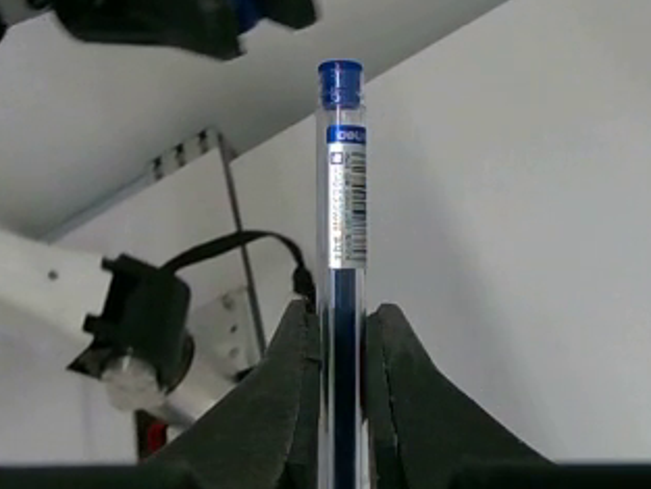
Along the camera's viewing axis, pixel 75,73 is 842 millimetres out.
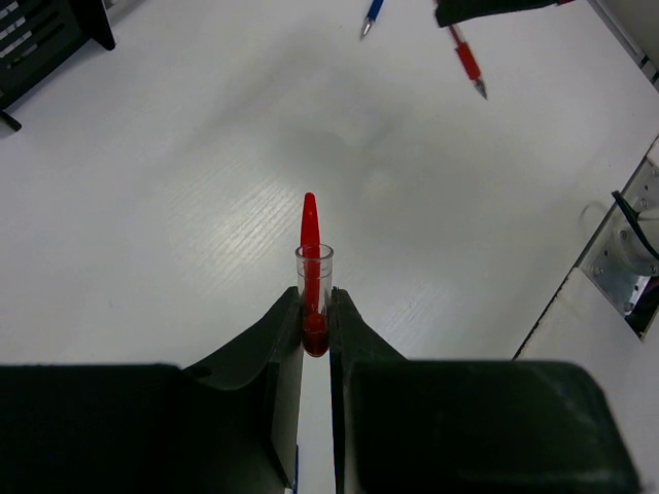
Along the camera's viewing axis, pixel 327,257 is 119 millimetres out.
